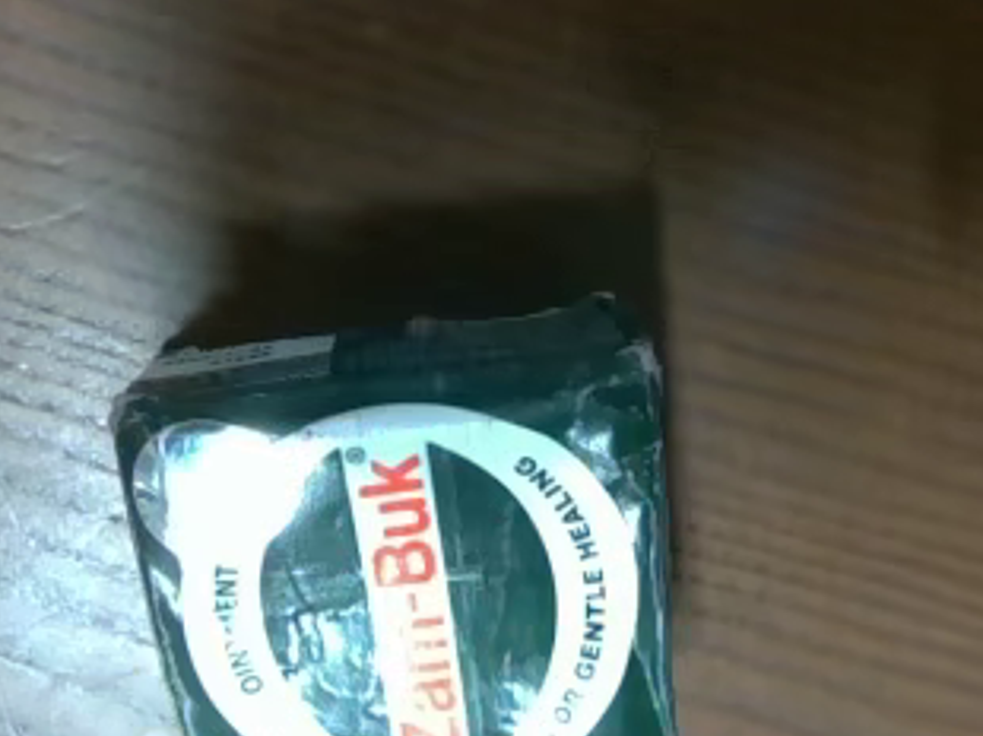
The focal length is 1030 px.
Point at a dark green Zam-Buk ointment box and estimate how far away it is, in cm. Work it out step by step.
Location: (394, 483)
Edges: (154, 613), (664, 549)
Apparent span = √((664 - 154)² + (613 - 549)²) = 514 px
Actual span ≈ 6.0 cm
Depth = focal length · actual span / apparent span = 1030 · 6.0 / 514 = 12.0 cm
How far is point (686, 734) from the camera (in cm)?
16.1
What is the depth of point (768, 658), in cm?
15.8
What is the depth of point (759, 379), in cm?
14.5
